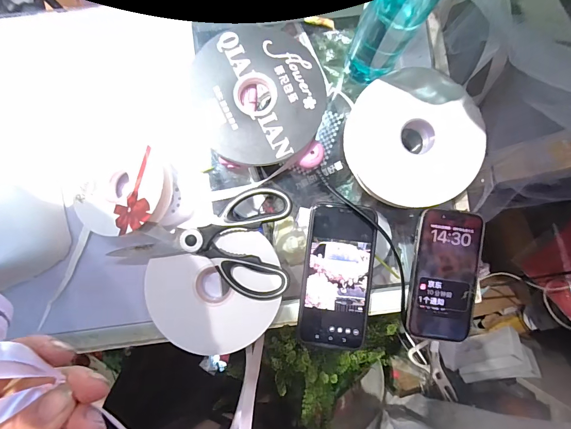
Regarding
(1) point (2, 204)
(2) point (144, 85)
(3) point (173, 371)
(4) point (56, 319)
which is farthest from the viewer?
(3) point (173, 371)

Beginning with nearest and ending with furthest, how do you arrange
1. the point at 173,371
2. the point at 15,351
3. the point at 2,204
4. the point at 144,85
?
the point at 15,351 → the point at 2,204 → the point at 144,85 → the point at 173,371

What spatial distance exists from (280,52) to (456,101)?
0.658 feet

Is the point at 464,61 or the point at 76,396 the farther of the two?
the point at 464,61

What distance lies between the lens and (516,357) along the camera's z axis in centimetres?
83.8

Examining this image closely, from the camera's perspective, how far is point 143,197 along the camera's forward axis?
1.110 feet

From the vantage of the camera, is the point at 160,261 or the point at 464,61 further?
the point at 464,61

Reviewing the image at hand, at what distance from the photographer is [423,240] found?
1.220ft

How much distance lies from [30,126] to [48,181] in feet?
0.20

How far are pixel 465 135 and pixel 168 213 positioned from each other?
340mm

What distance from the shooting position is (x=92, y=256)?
14.76 inches

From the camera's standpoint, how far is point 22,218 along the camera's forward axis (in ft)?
1.07

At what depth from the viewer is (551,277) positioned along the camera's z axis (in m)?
0.62

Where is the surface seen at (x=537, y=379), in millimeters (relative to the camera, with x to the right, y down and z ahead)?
(639, 418, 834)

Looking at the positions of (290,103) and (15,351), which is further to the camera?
(290,103)

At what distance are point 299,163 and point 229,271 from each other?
0.464 ft

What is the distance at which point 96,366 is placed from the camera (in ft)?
3.50

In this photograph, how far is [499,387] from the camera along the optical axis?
0.99m

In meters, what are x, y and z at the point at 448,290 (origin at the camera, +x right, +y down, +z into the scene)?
(0.184, 0.085, 0.370)

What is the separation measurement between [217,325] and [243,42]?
0.31 metres

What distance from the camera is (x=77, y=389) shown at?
156mm

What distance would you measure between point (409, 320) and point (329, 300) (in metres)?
0.10

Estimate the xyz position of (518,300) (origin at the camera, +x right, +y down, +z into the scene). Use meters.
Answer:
(0.625, 0.232, 0.883)
